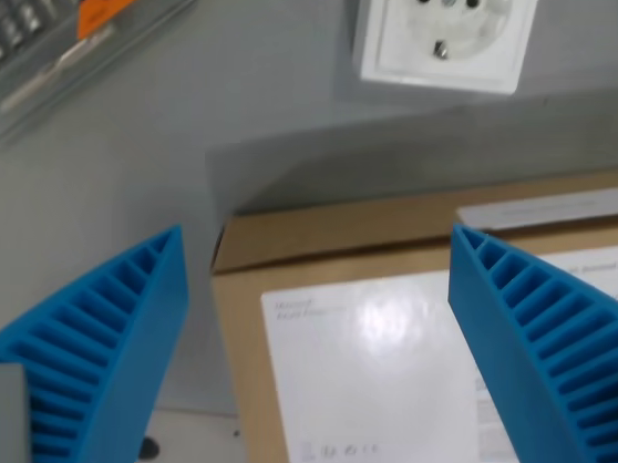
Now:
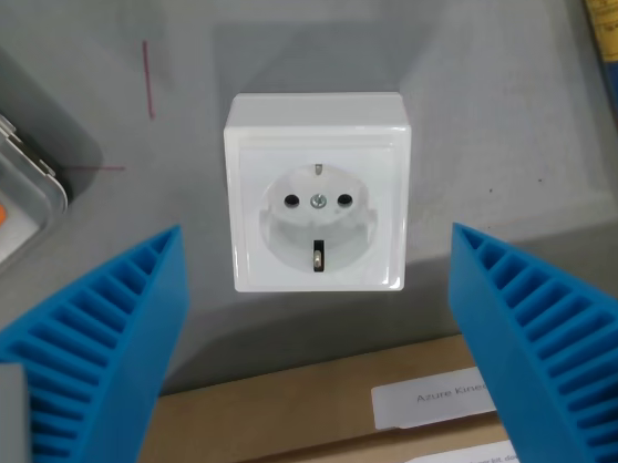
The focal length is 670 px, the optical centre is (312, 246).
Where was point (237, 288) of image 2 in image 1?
[363, 74]
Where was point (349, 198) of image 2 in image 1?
[477, 0]
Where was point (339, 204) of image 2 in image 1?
[466, 5]
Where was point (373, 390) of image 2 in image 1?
[459, 209]
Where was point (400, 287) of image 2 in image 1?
[512, 90]
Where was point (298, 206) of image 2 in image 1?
[428, 3]
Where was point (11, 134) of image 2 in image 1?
out of view
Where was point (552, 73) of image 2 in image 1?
out of view
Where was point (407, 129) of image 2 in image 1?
out of view
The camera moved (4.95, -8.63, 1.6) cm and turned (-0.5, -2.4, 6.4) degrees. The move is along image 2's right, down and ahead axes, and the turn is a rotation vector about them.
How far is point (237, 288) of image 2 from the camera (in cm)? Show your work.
In image 1: (363, 74)
Lens distortion: small
Without the rotation = (363, 74) rotated by (0.5, 2.4, -6.4) degrees = (371, 61)
Parallax in y = 61 - 288 = -227 px
Pixels from centre = 61 - 246 = -185 px
Depth = (focal length * move down - pixels from centre * move ahead) / parallax = (670 * (-8.63) - (-185) * 1.6) / (-227) = (-5782.1 - (-296)) / (-227) = -5486.1 / (-227) = 24.2 cm
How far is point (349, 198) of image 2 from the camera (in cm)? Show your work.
In image 1: (477, 0)
Lens distortion: small
Without the rotation = (477, 0) rotated by (0.5, 2.4, -6.4) degrees = (478, -28)
Parallax in y = -28 - 198 = -226 px
Pixels from centre = -28 - 246 = -274 px
Depth = (focal length * move down - pixels from centre * move ahead) / parallax = (670 * (-8.63) - (-274) * 1.6) / (-226) = (-5782.1 - (-438.4)) / (-226) = -5343.7 / (-226) = 23.6 cm
